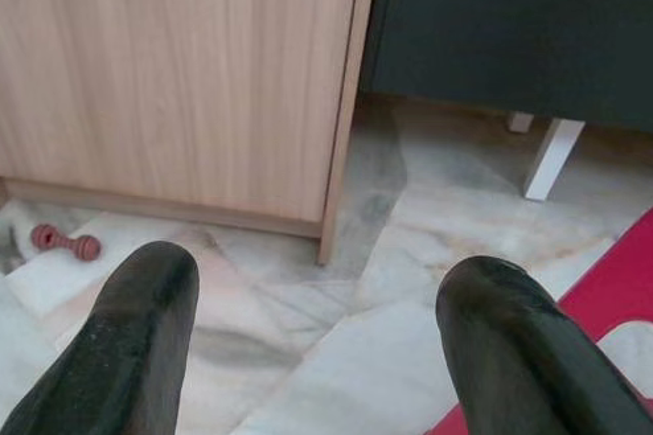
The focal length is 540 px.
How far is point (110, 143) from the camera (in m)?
0.740
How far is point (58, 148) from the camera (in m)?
0.763
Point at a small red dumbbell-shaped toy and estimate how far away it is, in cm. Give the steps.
Location: (66, 241)
Opposite edges: (32, 234), (101, 253)
Size in pixels = √((101 − 32)² + (253 − 234)²) = 72 px
Physical size ≈ 11.0 cm
Depth = focal length × physical size / size in pixels = 540 × 11.0 / 72 = 82.5 cm
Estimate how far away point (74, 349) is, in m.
0.067
